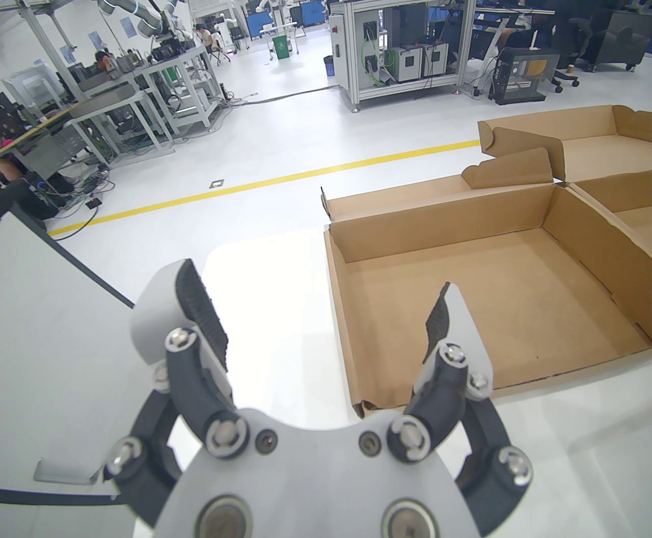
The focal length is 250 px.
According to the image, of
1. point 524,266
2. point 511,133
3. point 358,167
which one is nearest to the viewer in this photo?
point 524,266

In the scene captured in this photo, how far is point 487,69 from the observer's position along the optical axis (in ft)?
7.630

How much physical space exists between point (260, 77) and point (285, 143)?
2.967 metres

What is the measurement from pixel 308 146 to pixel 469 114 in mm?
1501

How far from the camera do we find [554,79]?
2254mm

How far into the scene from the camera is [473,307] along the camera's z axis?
0.281 m

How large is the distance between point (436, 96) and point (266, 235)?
246.0 cm

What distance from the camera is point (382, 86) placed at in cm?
238.0

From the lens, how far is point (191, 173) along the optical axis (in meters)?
2.259

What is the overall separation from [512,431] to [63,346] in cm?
62.7

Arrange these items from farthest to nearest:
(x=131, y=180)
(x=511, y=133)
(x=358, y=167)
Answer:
(x=131, y=180), (x=358, y=167), (x=511, y=133)

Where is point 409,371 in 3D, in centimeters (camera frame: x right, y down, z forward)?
(9.6, 10.2, 24.9)

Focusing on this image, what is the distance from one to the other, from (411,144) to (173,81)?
293.8 centimetres

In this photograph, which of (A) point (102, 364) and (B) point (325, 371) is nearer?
(B) point (325, 371)

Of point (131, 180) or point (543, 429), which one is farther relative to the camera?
point (131, 180)

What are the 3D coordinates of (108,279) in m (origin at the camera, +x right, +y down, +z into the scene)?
(-1.354, 0.044, 1.524)

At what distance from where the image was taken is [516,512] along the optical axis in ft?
0.547

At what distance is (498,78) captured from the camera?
2.096 metres

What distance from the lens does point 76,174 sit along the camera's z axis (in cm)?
275.5

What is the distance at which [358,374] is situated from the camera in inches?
7.84

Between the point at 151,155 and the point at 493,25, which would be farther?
the point at 151,155

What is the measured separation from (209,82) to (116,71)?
1.056 meters

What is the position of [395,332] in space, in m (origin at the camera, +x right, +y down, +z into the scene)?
(0.091, 0.069, 0.280)
